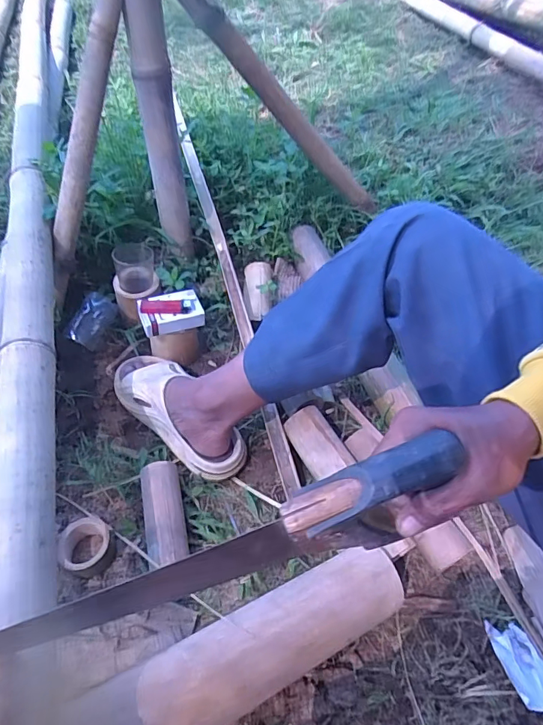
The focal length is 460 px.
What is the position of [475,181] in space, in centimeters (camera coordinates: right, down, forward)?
(48.7, -43.2, 109.4)

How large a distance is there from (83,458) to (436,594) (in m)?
0.525

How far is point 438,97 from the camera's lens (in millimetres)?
1335

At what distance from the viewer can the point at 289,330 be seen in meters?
0.557

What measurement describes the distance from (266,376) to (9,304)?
1.132ft

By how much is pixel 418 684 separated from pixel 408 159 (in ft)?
3.470

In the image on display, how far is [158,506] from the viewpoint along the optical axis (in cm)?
60.1

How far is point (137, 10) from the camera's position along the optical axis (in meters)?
0.597

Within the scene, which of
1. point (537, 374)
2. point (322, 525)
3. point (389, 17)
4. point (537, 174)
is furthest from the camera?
point (389, 17)

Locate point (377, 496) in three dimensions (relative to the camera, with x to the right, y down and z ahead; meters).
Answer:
(0.068, 0.085, 0.293)

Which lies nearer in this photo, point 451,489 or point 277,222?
point 451,489

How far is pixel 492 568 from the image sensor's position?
60.5 centimetres

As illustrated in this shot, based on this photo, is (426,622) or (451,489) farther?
(426,622)

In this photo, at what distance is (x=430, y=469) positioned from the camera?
0.295 meters

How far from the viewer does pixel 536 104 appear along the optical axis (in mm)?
1330

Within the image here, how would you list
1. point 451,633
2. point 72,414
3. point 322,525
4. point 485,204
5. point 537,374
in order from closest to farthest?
point 322,525, point 537,374, point 451,633, point 72,414, point 485,204

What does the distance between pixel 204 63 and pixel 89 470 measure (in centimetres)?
132.3

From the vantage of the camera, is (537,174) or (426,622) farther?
(537,174)

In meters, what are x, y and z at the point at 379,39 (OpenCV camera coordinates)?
(0.372, -1.106, 1.570)

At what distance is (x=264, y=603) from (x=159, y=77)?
0.716 meters

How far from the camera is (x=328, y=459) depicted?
2.134ft

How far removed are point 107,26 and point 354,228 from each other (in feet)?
1.867

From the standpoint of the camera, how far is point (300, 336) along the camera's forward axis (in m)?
0.547
